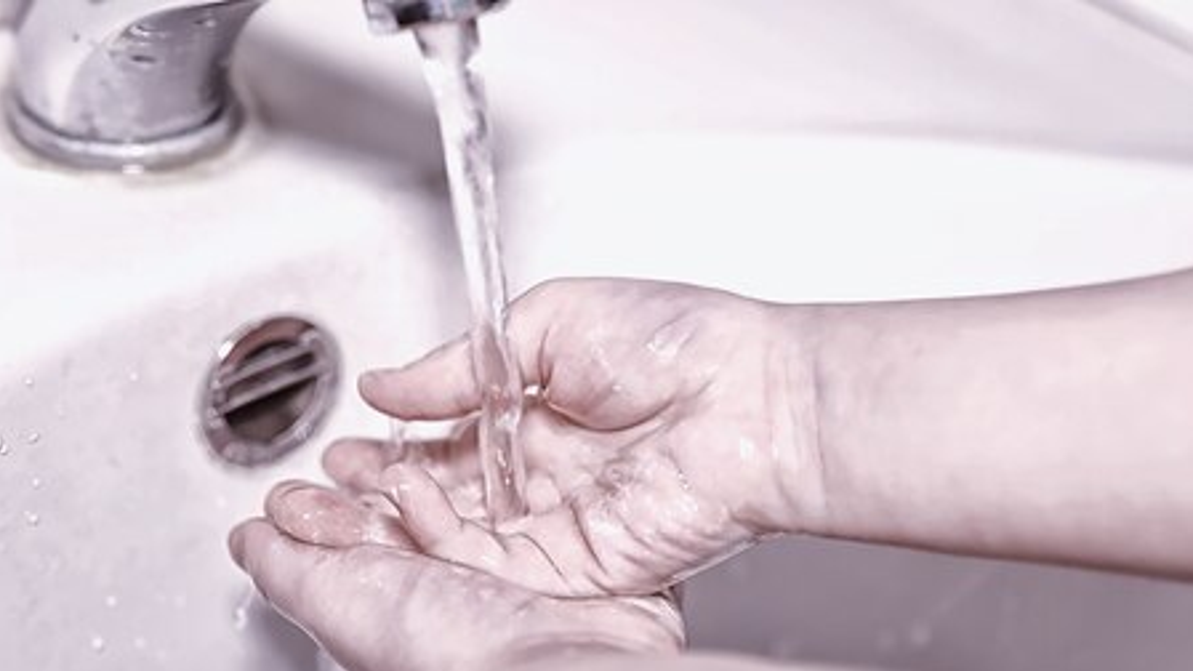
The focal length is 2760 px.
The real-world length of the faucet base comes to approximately 4.4 centimeters.
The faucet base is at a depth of 56.7 centimeters.
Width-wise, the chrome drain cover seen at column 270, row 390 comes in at 3.4 centimeters.
